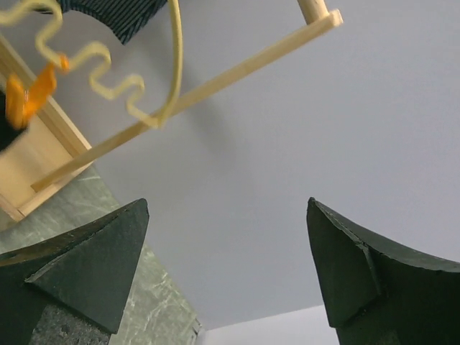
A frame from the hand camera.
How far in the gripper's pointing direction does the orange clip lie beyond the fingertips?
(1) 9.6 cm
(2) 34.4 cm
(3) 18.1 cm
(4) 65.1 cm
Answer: 1
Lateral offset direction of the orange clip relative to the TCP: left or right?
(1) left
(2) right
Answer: 1
